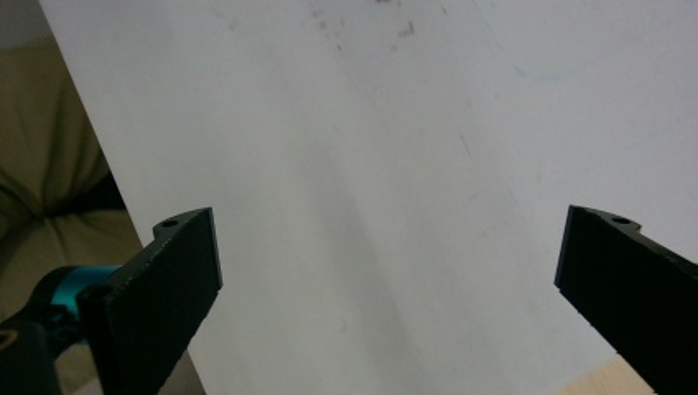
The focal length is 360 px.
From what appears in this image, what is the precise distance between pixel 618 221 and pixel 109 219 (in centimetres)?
46.0

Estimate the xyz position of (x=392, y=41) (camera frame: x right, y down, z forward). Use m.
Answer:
(0.034, -0.119, 0.274)

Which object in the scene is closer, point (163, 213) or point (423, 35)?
point (163, 213)

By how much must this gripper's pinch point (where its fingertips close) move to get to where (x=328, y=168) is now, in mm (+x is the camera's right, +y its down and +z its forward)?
(-23, -27, 147)

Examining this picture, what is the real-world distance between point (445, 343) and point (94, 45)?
0.335m

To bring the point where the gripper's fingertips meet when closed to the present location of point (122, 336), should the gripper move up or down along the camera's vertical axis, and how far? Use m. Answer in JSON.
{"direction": "down", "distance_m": 0.017}

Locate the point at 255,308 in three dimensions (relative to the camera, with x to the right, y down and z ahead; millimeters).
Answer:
(-63, 77, 245)

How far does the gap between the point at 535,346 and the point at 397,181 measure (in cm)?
15.1

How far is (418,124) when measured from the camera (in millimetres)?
267

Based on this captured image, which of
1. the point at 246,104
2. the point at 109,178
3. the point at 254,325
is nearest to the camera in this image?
the point at 254,325

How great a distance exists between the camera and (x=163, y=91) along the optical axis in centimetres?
26.2

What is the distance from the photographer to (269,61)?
0.881 feet

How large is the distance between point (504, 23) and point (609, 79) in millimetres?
93

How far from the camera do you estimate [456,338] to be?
24.7 centimetres

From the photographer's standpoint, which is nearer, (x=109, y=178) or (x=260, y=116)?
(x=260, y=116)

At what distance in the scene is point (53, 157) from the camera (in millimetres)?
404

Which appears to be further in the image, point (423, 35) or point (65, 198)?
point (65, 198)

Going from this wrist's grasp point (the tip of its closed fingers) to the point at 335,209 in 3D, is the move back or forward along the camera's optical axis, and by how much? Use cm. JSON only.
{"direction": "forward", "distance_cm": 14.3}

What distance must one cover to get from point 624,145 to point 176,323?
1.057ft

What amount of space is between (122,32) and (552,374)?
39.9 cm

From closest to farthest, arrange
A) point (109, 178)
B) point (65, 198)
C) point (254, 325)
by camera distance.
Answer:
point (254, 325)
point (65, 198)
point (109, 178)

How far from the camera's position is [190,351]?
0.785ft

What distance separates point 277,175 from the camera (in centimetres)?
25.8

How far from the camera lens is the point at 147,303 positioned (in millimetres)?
67

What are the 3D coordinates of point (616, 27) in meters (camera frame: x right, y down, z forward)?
(0.214, -0.136, 0.283)

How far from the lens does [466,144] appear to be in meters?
0.266

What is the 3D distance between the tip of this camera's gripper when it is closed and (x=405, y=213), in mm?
149
